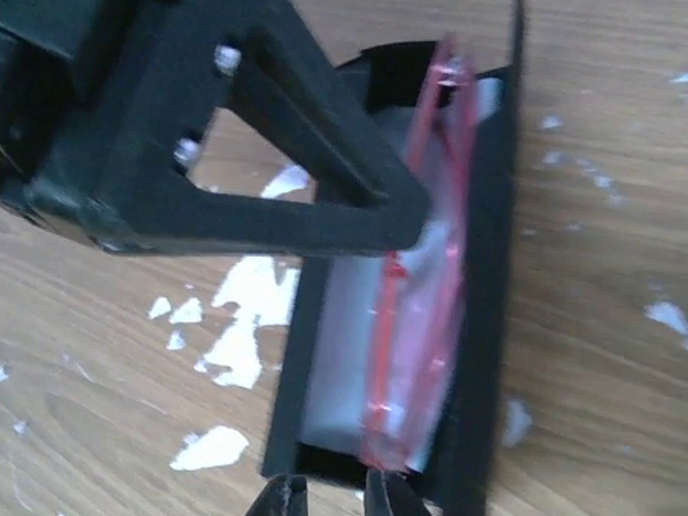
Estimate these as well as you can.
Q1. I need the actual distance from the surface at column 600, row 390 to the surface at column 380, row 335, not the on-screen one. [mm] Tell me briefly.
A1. Estimated: 73 millimetres.

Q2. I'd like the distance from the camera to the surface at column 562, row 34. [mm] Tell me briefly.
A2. Maybe 239 millimetres.

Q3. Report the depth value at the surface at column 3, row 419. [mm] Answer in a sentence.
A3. The camera is 296 millimetres from the surface at column 3, row 419.

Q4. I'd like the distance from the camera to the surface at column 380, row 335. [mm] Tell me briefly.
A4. 198 millimetres.

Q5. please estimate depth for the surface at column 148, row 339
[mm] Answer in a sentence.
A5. It's 273 millimetres away.

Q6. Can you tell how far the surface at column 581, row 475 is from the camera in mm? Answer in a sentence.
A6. Its depth is about 183 millimetres.

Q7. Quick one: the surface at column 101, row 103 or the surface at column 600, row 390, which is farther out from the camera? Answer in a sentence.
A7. The surface at column 600, row 390 is farther.

